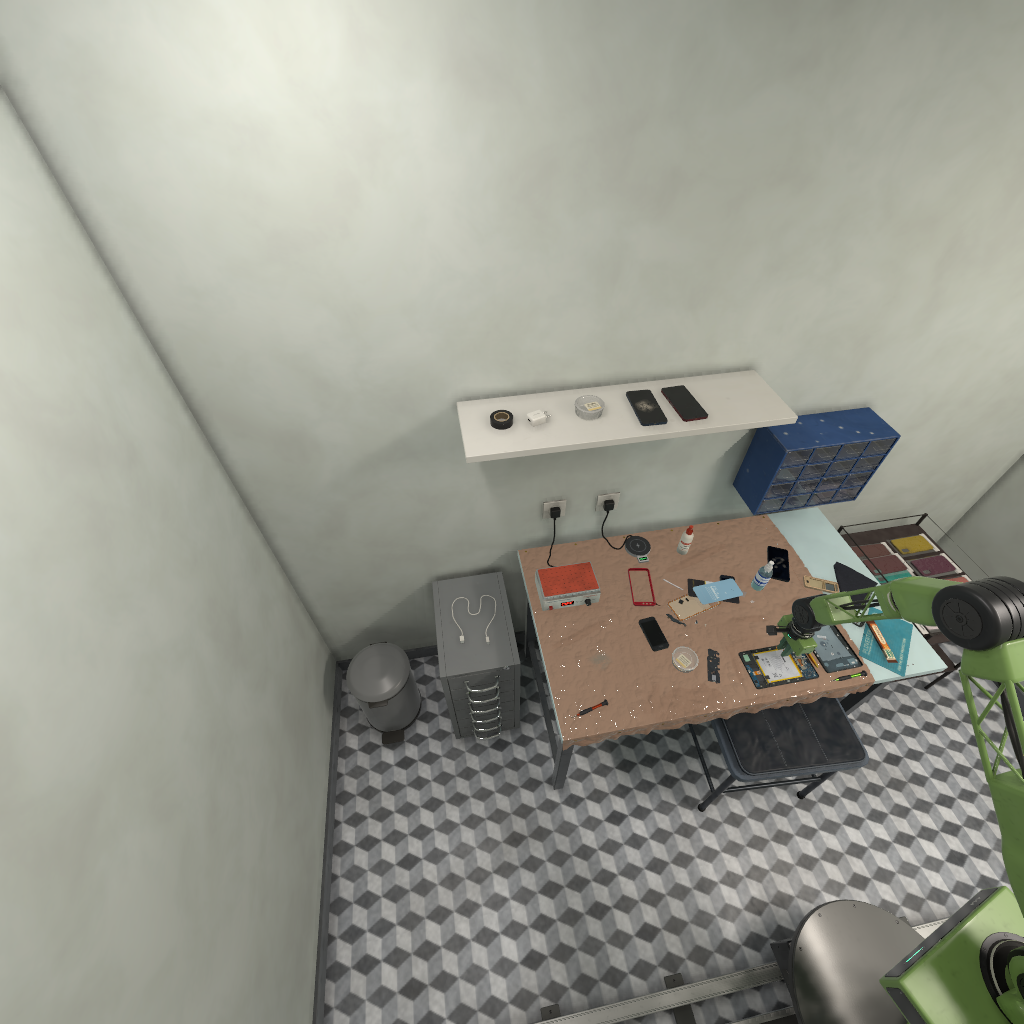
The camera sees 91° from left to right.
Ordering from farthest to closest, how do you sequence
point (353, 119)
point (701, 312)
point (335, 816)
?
point (335, 816) > point (701, 312) > point (353, 119)

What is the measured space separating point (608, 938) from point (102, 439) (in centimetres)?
208.8

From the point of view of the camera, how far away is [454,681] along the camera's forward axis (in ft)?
5.70

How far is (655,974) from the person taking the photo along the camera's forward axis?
5.398 ft

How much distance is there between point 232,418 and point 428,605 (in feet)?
3.60

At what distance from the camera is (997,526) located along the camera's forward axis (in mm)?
2212

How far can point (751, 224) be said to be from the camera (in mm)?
1186

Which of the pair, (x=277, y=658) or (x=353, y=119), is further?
(x=277, y=658)

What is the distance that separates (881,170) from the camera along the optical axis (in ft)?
3.77

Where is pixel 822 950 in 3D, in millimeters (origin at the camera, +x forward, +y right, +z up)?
(1488, 928, -1310)

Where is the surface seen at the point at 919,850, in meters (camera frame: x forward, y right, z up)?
(1.872, 1.531, -1.272)

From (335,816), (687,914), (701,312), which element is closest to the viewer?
(701,312)

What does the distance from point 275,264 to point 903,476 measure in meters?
2.36

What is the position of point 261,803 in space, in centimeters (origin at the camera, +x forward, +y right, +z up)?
(138.0, -69.4, -80.8)

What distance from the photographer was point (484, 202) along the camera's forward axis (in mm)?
1053

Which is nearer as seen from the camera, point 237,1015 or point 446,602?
point 237,1015

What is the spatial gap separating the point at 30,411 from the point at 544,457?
47.16 inches

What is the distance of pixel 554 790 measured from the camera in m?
2.02

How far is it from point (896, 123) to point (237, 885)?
230.0cm

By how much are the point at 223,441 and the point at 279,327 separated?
394 millimetres

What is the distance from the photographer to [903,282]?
4.511ft

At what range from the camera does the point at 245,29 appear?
812 mm

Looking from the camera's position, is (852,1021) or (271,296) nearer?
(271,296)
